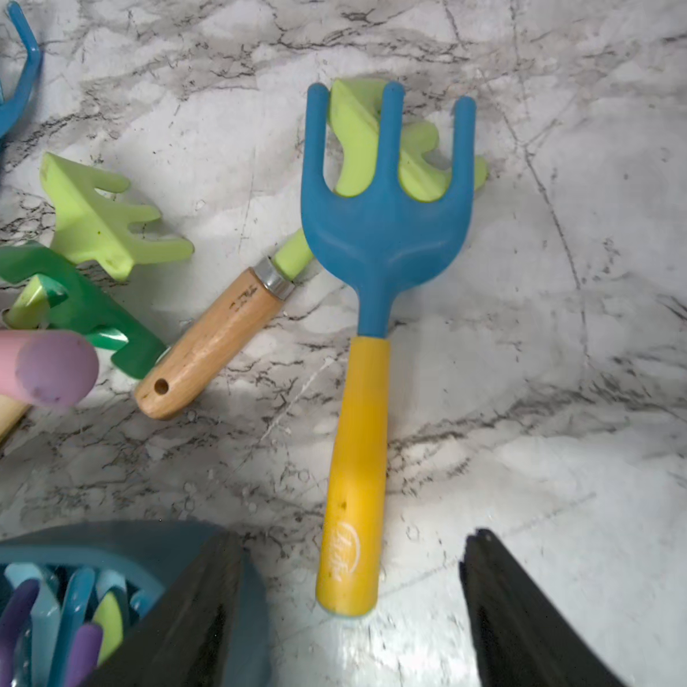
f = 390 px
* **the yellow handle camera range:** 15.4 cm
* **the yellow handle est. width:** 2.3 cm
